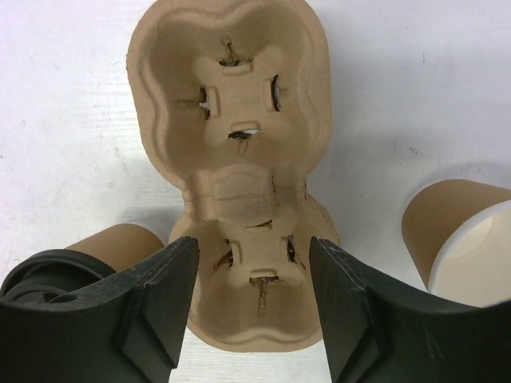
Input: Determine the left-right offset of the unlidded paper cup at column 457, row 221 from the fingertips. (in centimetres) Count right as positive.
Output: 10.0
